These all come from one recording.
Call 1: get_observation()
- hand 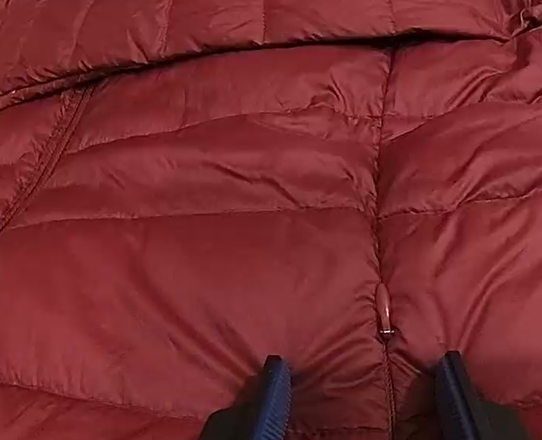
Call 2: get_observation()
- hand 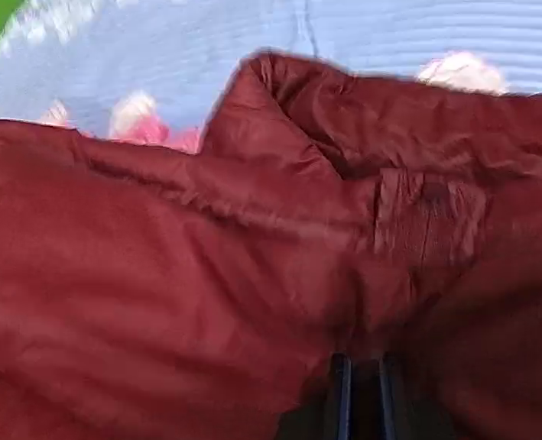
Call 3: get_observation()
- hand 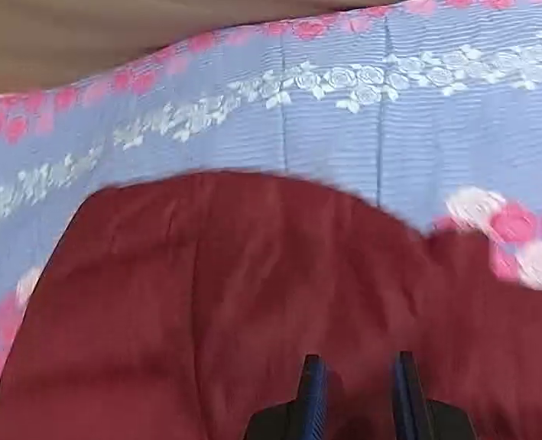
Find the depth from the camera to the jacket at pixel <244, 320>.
16.8 centimeters.
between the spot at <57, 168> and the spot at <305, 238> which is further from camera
The spot at <57, 168>, it's more distant.
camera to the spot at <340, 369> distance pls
It's about 15.1 centimeters away.
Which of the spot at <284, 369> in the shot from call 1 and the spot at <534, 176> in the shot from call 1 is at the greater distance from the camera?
The spot at <534, 176> in the shot from call 1 is farther.
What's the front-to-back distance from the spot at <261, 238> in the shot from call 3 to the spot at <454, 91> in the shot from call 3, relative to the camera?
Around 15.7 centimeters deeper.
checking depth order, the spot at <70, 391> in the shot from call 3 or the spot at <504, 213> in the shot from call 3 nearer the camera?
I'd say the spot at <70, 391> in the shot from call 3.
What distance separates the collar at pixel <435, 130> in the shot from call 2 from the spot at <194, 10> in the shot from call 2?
About 22.0 centimeters.
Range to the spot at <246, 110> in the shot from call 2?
About 16.4 centimeters from the camera.
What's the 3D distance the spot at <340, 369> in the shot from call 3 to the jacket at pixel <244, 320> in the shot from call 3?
About 3.9 centimeters apart.
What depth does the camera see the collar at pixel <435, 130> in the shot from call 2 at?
Its depth is about 14.7 centimeters.
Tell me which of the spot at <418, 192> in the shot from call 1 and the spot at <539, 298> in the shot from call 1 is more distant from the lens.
The spot at <418, 192> in the shot from call 1, I'd say.
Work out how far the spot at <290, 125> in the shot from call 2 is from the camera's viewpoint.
I'd say 15.8 centimeters.
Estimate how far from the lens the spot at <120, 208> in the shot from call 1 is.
The camera is 16.9 centimeters from the spot at <120, 208> in the shot from call 1.
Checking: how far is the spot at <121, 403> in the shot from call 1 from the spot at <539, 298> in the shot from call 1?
Approximately 11.4 centimeters.
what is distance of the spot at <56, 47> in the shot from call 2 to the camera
38.0 centimeters or so.
